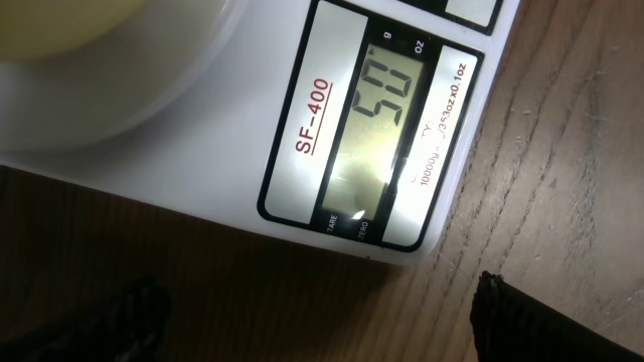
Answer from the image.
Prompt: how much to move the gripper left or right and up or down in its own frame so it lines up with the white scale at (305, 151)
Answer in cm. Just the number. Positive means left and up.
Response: +0.5, +3.7

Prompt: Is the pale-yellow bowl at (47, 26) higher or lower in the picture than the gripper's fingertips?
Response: higher

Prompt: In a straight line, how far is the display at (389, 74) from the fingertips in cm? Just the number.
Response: 7.0

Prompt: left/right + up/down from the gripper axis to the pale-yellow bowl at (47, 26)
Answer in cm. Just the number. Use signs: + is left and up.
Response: +6.2, +7.2

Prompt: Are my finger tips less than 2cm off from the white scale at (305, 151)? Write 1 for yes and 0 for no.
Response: 0

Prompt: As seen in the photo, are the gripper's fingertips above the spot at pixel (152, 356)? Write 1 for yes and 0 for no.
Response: 1

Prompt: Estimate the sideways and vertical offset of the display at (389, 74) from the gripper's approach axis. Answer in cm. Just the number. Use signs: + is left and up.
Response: -2.1, +5.8

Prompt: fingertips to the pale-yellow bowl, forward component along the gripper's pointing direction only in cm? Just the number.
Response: 1.1

